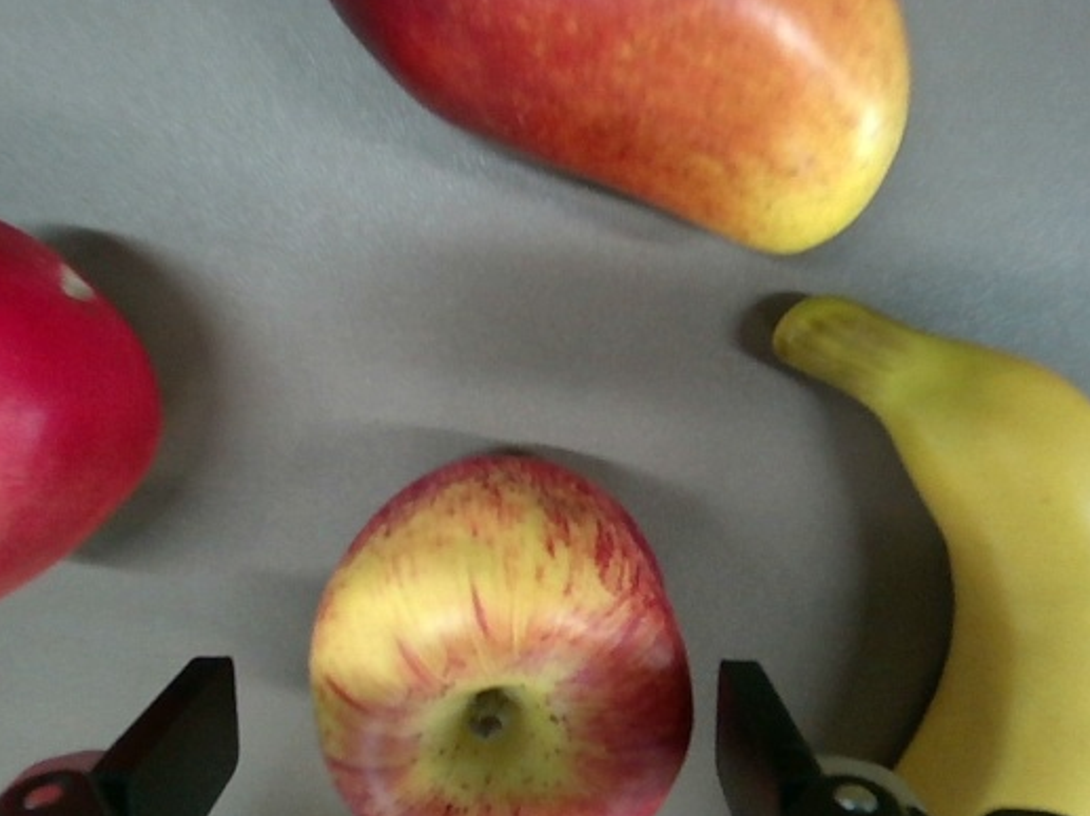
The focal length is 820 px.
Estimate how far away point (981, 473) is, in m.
0.158
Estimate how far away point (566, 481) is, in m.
0.158
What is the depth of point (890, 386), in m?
0.166
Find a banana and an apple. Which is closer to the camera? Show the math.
Banana: pixel (1057, 709), depth ≈ 15.8 cm
Apple: pixel (500, 667), depth ≈ 12.9 cm
Comparison: 12.9 < 15.8
Answer: apple
